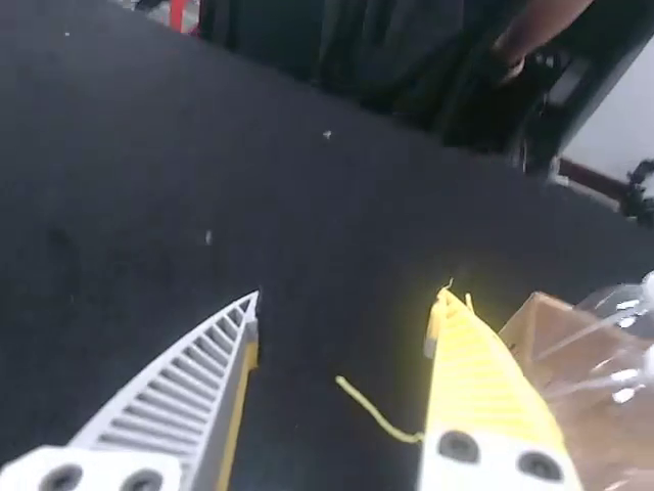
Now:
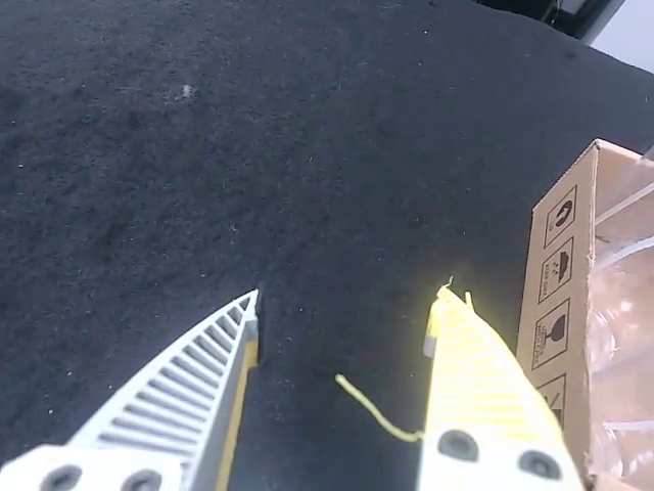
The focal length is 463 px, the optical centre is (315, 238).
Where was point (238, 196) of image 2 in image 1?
hidden
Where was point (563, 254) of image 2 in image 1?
hidden
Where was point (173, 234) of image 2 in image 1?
hidden
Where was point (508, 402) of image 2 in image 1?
on the gripper
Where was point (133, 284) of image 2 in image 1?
hidden
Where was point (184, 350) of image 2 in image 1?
on the gripper
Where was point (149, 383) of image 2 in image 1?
on the gripper
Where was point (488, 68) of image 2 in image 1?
[467, 210]
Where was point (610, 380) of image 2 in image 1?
out of view
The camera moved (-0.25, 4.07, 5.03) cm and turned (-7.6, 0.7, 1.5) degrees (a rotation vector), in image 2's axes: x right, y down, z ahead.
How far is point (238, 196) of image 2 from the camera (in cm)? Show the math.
Same point in image 1: hidden, so can't triangulate
Depth by eye ≈ 21.6 cm
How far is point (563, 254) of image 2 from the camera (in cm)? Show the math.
Same point in image 1: hidden, so can't triangulate
Depth by eye ≈ 19.4 cm
